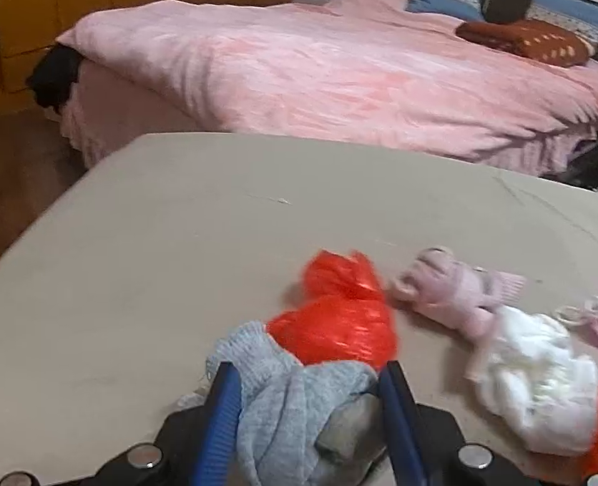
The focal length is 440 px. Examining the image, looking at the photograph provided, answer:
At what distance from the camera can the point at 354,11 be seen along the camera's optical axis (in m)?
2.135

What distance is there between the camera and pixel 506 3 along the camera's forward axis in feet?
6.245

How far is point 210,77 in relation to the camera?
0.637 meters

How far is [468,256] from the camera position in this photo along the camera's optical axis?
0.296m

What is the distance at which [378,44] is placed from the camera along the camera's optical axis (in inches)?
41.06

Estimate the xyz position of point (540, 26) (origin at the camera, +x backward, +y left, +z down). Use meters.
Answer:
(-1.547, -1.042, -0.964)

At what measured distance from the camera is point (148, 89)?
0.838m

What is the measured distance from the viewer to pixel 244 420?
11.4 cm

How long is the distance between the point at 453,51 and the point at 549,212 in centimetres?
96.7

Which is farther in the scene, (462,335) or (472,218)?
(472,218)

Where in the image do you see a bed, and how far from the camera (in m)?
(363, 84), 0.654 m

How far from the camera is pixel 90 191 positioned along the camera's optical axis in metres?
0.358

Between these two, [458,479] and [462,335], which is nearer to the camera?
[458,479]

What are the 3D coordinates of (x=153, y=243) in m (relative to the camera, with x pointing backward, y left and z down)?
(-0.294, 0.101, 0.000)

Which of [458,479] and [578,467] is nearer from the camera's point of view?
[458,479]

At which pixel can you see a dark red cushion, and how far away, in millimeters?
(525, 40), 1342 millimeters

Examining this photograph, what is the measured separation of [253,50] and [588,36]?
5.816 ft

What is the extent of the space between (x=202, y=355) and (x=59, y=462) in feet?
0.299

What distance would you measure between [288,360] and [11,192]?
1.761 metres
